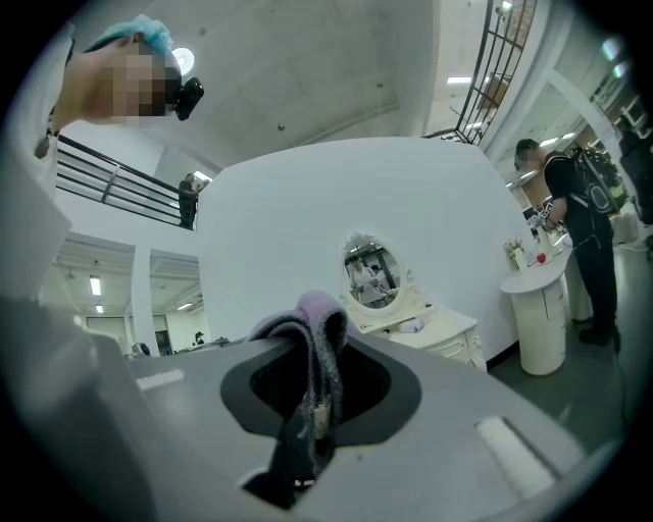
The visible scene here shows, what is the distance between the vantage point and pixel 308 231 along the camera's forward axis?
5.020ft

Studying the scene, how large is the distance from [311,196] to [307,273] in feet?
2.70

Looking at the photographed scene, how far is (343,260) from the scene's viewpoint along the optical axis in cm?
137.0

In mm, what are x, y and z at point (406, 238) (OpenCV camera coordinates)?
(693, -157, 1231)

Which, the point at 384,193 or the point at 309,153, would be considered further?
the point at 309,153

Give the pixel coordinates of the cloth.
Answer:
(313, 353)

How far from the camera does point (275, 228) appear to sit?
1.68 metres

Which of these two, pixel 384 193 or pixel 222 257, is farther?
pixel 222 257

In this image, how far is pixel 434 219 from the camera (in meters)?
1.18

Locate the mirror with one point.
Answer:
(371, 273)

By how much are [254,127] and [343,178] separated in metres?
3.86

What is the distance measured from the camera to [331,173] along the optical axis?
1.57m

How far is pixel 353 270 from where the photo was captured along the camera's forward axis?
1.38 metres

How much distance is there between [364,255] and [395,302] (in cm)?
48.4

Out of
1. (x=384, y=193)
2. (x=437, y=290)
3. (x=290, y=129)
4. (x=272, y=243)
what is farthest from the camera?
(x=290, y=129)

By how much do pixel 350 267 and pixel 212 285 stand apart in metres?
1.96

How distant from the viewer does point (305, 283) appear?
57.34 inches

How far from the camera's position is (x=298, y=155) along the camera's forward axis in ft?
5.82

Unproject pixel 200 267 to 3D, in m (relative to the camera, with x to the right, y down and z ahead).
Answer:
(-2.011, 0.182, 2.080)
